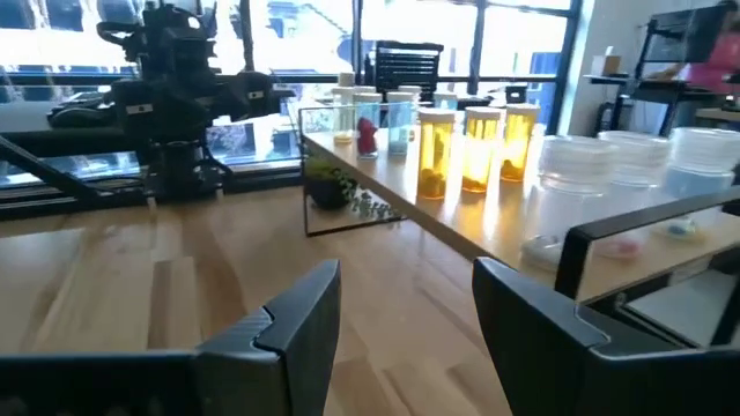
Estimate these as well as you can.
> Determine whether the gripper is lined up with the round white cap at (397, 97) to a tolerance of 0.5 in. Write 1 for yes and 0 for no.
0
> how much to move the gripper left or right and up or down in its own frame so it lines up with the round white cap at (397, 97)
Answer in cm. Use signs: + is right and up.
(1, 3)
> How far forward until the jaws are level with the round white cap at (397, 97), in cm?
29
